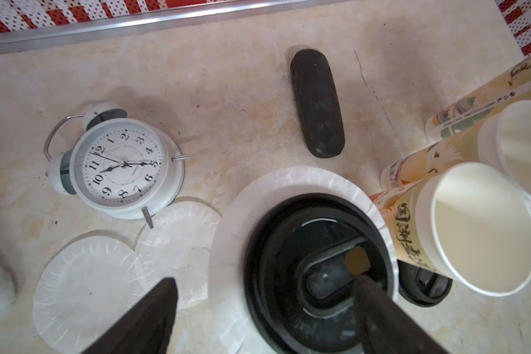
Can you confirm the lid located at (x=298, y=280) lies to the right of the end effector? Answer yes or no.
yes
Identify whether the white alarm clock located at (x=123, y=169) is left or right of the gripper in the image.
left
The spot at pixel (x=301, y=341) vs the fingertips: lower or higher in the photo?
lower
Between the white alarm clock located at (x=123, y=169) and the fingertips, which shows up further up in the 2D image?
the white alarm clock located at (x=123, y=169)
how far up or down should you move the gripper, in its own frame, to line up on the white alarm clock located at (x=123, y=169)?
down by 31 millimetres
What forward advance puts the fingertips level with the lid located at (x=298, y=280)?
roughly 15 millimetres
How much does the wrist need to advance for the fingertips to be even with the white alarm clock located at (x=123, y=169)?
roughly 162 millimetres
